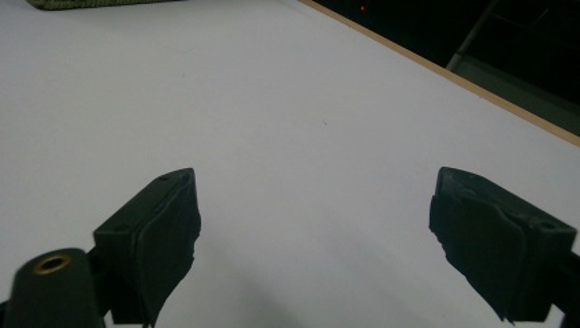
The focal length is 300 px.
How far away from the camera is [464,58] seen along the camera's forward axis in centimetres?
147.5

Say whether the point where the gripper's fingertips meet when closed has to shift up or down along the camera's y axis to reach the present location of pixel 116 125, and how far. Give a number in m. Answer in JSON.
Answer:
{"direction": "up", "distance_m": 0.031}

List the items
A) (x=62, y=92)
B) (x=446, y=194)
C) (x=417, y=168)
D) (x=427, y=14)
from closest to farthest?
(x=446, y=194) → (x=62, y=92) → (x=417, y=168) → (x=427, y=14)

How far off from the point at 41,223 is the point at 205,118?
4.43 inches

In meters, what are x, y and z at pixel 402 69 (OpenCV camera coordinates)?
(0.143, -0.120, 0.374)

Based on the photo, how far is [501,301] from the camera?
0.070 metres

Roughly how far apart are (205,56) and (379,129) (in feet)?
0.564

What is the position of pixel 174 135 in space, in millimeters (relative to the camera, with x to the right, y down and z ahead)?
(-75, -18, 193)

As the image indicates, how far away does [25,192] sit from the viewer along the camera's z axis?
0.142 metres

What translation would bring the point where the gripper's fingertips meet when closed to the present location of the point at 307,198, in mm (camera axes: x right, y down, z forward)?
(2, 15, 71)

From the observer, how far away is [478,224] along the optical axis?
76mm

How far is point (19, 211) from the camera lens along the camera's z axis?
0.135 m

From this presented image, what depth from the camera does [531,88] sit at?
1.360m

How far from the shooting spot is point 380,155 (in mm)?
234

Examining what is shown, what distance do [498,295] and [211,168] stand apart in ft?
0.495

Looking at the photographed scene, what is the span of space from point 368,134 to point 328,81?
0.082 metres

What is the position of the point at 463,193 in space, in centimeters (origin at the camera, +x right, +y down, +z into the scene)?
(4.7, 0.8, 8.0)

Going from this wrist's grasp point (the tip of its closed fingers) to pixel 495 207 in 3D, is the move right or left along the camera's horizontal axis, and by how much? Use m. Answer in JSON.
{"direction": "right", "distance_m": 0.041}

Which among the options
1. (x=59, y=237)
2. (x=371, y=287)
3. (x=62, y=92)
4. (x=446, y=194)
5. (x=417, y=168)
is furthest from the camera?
(x=417, y=168)

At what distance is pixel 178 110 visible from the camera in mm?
212

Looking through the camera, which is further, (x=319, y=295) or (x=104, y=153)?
(x=104, y=153)

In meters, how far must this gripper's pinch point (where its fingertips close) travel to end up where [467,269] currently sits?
0.056

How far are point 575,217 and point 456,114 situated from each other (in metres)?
0.135

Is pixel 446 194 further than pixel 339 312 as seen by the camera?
No

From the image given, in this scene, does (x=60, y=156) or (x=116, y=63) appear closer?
(x=60, y=156)

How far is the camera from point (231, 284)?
5.35 inches

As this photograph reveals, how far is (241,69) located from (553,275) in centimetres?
26.0
